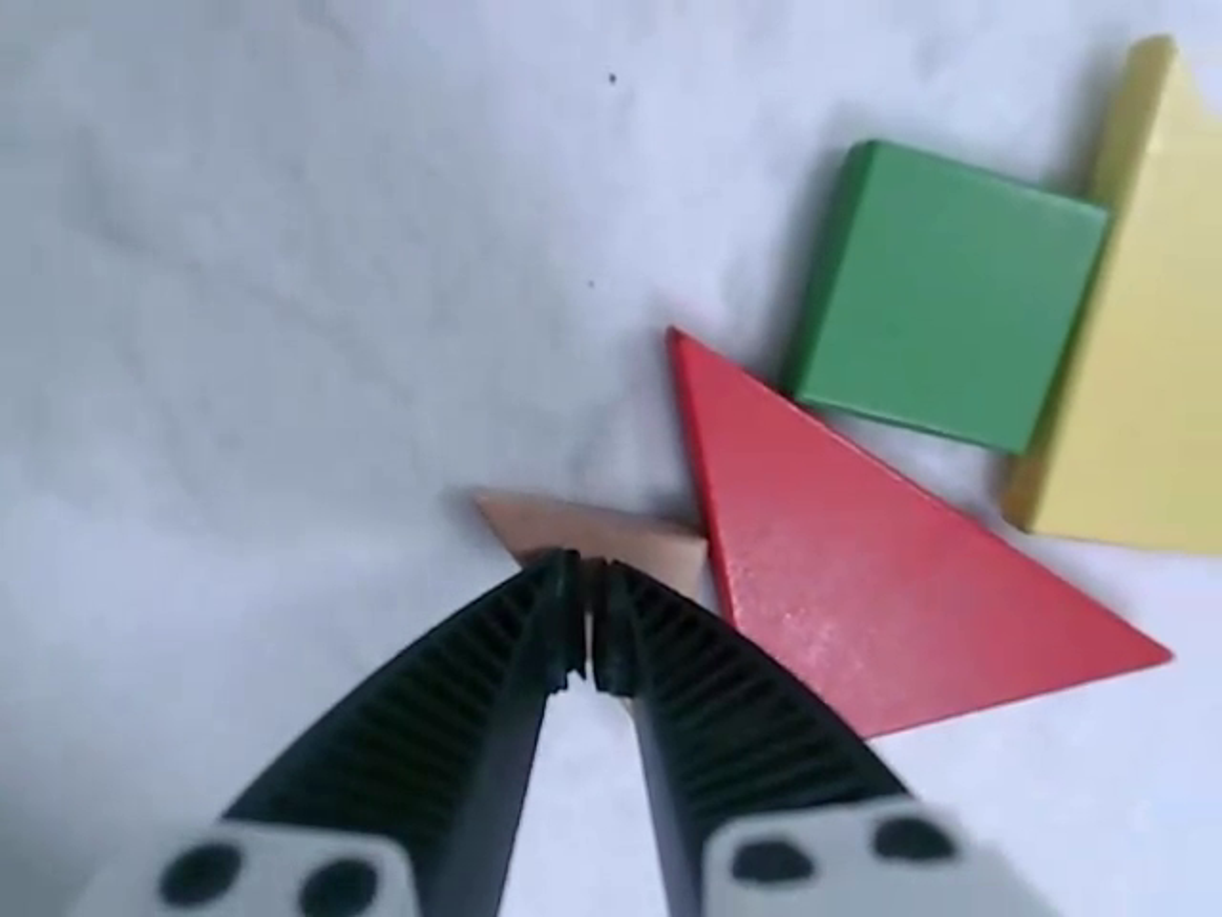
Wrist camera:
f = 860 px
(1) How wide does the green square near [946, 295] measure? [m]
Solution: I'd say 0.036m.
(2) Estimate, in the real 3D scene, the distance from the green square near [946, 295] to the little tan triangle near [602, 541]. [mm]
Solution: Around 57mm, point to point.
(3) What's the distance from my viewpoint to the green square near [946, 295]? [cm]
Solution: Around 11.4cm.
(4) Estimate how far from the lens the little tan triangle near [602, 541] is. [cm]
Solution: That's 12.4cm.
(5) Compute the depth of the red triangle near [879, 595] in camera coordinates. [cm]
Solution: Depth: 12.7cm.
